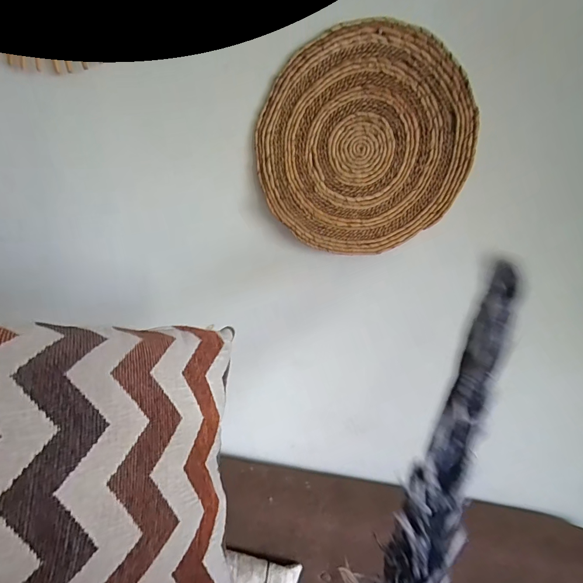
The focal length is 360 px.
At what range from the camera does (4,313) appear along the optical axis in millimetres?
825

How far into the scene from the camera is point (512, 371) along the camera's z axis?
113.1cm

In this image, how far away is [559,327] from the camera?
984mm

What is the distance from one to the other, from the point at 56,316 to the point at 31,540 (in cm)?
69.0

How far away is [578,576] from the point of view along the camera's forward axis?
2.290 ft

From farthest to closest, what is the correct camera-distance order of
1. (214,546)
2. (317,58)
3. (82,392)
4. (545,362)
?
(545,362) > (317,58) > (214,546) > (82,392)

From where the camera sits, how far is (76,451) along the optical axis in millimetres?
266

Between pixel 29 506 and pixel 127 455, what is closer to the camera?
pixel 29 506

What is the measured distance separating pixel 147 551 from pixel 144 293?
0.606 metres

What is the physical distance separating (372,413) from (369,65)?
0.654 m

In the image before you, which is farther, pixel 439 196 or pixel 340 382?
pixel 340 382

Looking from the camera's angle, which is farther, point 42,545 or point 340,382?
point 340,382

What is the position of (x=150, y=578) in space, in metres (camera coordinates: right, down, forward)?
(-0.116, 0.235, 0.292)

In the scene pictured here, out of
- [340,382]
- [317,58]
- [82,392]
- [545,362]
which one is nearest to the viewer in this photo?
[82,392]

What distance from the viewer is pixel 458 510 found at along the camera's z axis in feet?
1.206

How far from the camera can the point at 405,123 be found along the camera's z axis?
23.44 inches

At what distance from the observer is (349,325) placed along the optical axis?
77.3cm

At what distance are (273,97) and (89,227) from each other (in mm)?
474

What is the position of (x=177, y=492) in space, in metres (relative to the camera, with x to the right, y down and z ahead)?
(-0.100, 0.176, 0.312)

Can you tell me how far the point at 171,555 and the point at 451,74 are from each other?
2.364ft

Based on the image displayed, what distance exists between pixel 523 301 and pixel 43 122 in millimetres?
1271

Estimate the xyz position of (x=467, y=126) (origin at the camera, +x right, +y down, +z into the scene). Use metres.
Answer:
(0.291, -0.272, 0.587)

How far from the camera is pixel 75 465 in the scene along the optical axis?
26.3cm
